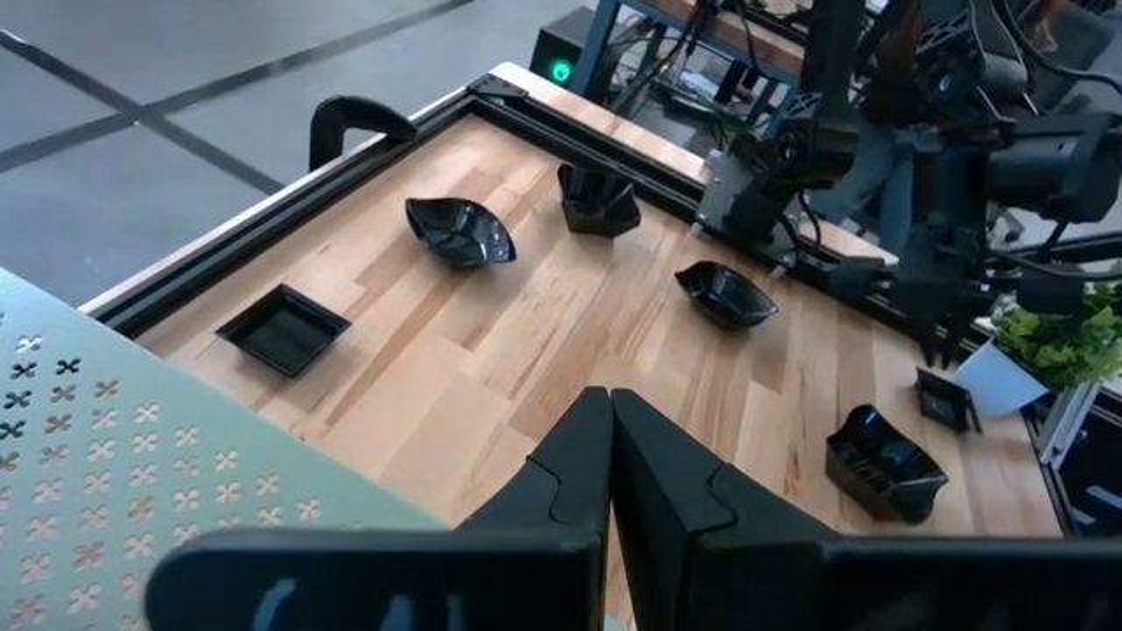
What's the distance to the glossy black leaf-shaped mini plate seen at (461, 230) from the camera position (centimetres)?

around 51.3 cm

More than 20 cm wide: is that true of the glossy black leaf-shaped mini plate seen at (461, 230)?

no

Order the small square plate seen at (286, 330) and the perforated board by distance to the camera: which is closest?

the perforated board

